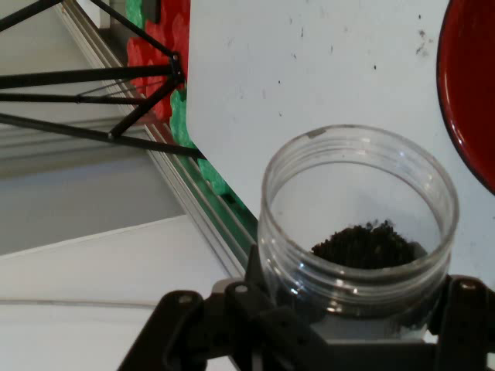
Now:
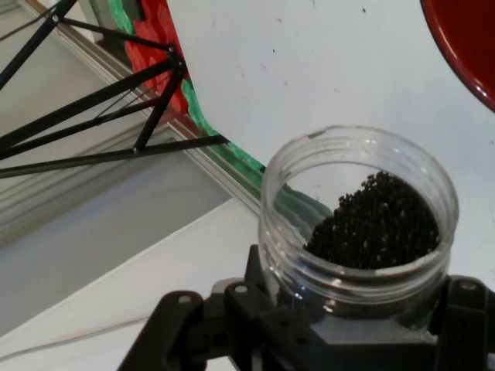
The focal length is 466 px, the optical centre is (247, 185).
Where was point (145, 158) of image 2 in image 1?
[114, 149]
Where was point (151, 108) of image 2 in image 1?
[133, 106]
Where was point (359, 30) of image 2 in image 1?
[364, 84]
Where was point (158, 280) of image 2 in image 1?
[87, 270]
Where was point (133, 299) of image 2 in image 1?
[55, 281]
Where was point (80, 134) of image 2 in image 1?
[54, 107]
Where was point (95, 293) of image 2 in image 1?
[17, 264]
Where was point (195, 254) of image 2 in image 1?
[132, 256]
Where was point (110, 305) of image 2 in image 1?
[29, 280]
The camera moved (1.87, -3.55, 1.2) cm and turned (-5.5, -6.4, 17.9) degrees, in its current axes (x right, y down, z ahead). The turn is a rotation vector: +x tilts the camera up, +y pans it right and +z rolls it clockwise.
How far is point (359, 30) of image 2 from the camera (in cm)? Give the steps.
In image 1: (364, 84)
Lens distortion: small
Corrected for the turn = (364, 84) rotated by (5.5, 6.4, -17.9) degrees = (378, -9)
Disparity in y = -9 - 30 = -39 px
Pixels from centre = -9 - 185 = -194 px
Depth = (focal length * move down - pixels from centre * move ahead) / disparity = (466 * (-3.55) - (-194) * 1.2) / (-39) = (-1654.3 - (-232.8)) / (-39) = -1421.5 / (-39) = 36.4 cm
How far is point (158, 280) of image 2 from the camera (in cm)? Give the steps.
In image 1: (87, 270)
Lens distortion: small
Corrected for the turn = (87, 270) rotated by (5.5, 6.4, -17.9) degrees = (170, 258)
Disparity in y = 258 - 280 = -22 px
Pixels from centre = 258 - 185 = 73 px
Depth = (focal length * move down - pixels from centre * move ahead) / disparity = (466 * (-3.55) - 73 * 1.2) / (-22) = (-1654.3 - 87.6) / (-22) = -1741.9 / (-22) = 79.2 cm
